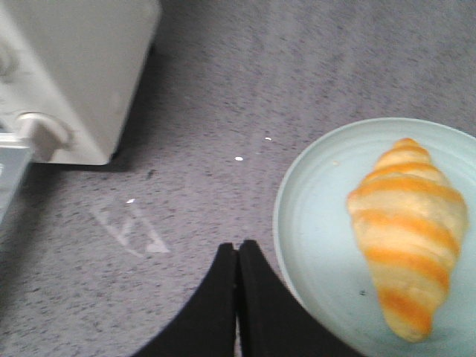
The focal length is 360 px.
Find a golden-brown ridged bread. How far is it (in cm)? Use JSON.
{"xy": [409, 215], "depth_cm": 24.7}
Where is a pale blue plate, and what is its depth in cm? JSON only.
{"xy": [323, 265], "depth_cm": 27.6}
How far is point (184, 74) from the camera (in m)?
0.401
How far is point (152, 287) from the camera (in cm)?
28.2
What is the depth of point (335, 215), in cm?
29.7
